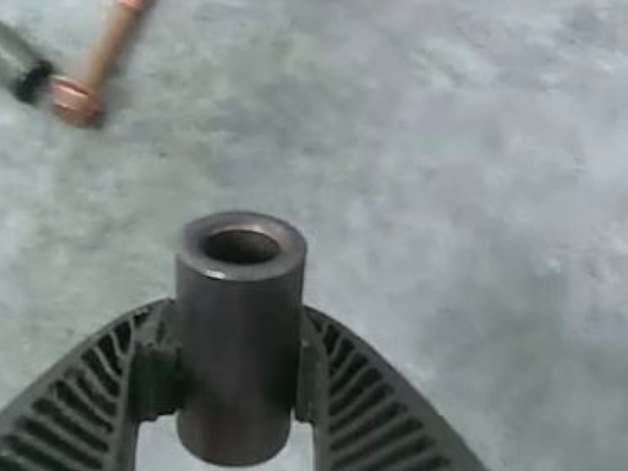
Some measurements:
- From the camera's point of view, is the spot at pixel (252, 48) more than 20 centimetres away? Return a boolean.
= true
- What's the as-the-crow-flies distance from the spot at pixel (24, 433) to the dark sleeve near (238, 316)? Report lengths in cm. Digits only.
= 3.1
- What distance separates the dark sleeve near (238, 316) from the camera? Report lengths in cm. Digits only.
= 10.6
